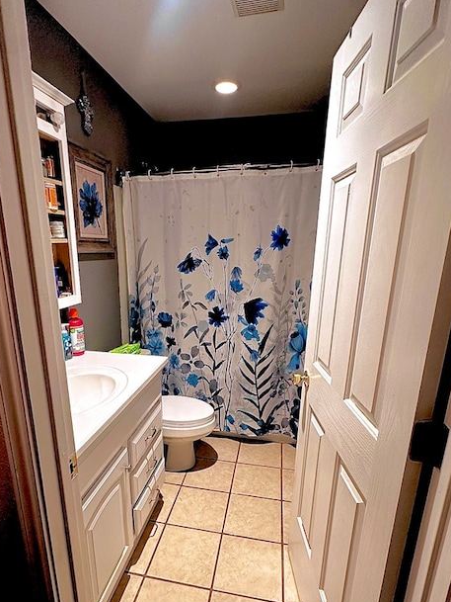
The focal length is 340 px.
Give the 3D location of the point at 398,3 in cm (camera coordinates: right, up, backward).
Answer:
(36, 62, -83)

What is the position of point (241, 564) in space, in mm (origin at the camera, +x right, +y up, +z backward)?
(72, -1203, -1426)

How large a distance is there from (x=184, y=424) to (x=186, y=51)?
6.56 ft

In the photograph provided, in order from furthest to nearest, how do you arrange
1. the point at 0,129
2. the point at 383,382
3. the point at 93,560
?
the point at 93,560, the point at 383,382, the point at 0,129

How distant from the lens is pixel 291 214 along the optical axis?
2.29 m

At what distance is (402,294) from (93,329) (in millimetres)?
1719

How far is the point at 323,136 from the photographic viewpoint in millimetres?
2799

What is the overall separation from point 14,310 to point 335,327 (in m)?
0.89

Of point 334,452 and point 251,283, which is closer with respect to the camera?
point 334,452

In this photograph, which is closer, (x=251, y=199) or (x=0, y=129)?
(x=0, y=129)

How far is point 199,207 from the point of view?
2368mm

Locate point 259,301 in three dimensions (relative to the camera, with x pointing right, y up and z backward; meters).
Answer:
(0.22, -0.02, -2.34)

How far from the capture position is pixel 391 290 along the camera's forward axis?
78 cm

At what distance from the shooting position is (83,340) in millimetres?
1712

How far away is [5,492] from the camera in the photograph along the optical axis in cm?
62

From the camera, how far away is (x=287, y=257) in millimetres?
2307

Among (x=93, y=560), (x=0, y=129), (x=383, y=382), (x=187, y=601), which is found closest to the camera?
(x=0, y=129)

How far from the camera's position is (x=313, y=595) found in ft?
3.63

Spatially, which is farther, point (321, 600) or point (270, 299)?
point (270, 299)

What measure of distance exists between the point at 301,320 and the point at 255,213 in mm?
770

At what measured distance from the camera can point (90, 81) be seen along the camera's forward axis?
194cm

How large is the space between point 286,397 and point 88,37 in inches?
90.8

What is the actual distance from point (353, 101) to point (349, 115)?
35 mm
